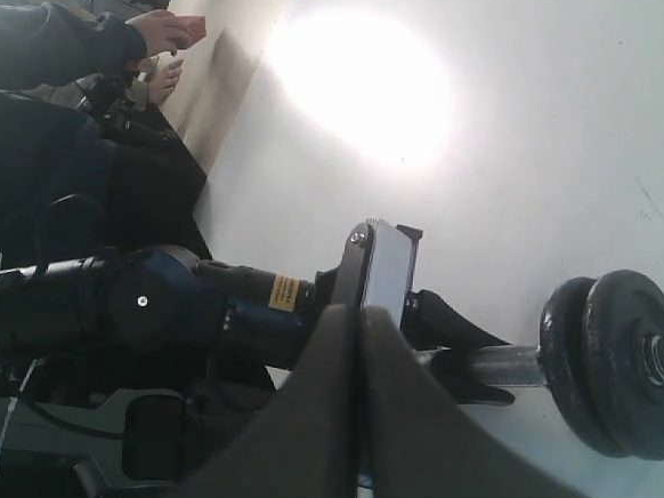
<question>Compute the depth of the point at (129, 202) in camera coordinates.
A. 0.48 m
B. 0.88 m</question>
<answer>B</answer>
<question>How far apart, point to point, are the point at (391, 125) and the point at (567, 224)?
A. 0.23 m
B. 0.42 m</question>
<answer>A</answer>
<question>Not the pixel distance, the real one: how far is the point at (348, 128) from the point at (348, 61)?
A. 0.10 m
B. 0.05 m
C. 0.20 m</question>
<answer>A</answer>
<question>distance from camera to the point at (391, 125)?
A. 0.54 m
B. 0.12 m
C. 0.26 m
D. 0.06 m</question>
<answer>A</answer>
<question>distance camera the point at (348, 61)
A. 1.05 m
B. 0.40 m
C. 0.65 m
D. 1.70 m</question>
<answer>C</answer>
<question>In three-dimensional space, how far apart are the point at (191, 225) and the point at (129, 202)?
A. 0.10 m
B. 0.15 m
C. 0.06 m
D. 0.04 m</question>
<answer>A</answer>
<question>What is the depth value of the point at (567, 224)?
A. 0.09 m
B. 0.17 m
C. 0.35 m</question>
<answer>C</answer>
